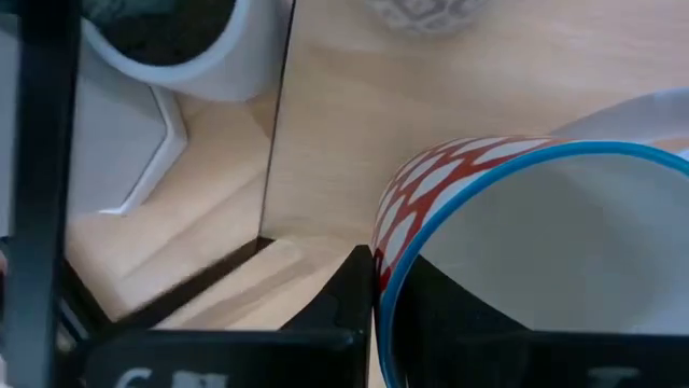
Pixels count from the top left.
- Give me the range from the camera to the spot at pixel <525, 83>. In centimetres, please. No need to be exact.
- 19 cm from the camera.
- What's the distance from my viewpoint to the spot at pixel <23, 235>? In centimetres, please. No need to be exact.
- Estimated at 12 cm.
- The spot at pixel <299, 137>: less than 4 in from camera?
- No.
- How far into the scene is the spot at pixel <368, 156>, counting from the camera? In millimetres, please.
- It's roughly 202 mm from the lens.
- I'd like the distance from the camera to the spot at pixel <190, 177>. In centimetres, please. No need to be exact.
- Somewhere near 25 cm.
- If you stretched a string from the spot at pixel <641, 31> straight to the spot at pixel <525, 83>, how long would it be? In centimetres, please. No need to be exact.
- Looks like 6 cm.
